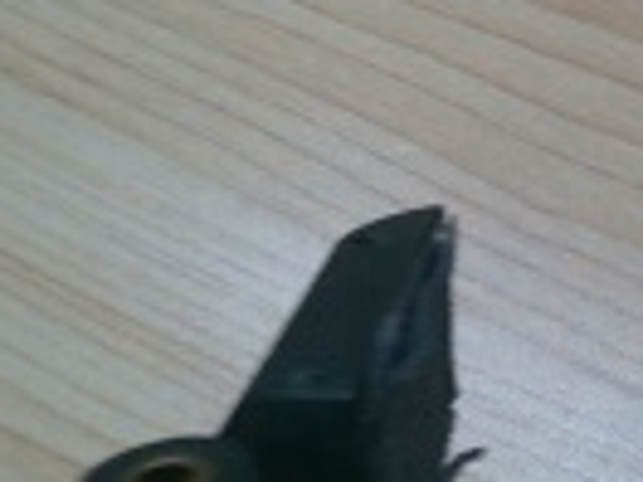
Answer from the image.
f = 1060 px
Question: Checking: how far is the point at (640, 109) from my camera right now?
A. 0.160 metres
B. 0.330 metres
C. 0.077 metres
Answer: A

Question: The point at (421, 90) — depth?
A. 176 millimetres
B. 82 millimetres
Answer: A

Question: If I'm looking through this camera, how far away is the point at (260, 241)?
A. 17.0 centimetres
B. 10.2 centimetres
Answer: A

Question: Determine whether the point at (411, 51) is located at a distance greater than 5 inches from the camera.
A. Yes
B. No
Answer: A

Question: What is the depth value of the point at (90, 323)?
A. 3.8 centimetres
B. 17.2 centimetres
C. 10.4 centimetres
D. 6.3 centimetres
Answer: B

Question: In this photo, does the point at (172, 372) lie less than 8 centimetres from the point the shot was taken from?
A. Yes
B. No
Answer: B

